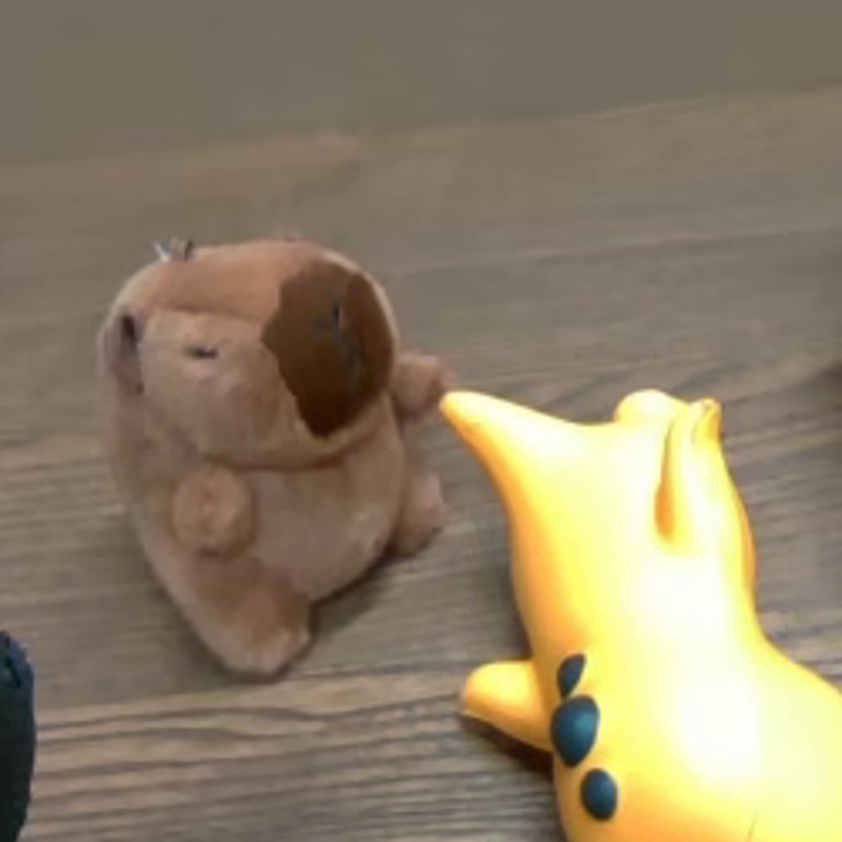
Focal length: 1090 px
Q1. Looking at the picture, what's the actual width of the brown plush toy at pixel (273, 437)? A rough figure will do. Spell it out.
A1. nine centimetres

Q2. Between the yellow toy at pixel (672, 686) and the brown plush toy at pixel (273, 437), which is nearer the lens?
A2. the yellow toy

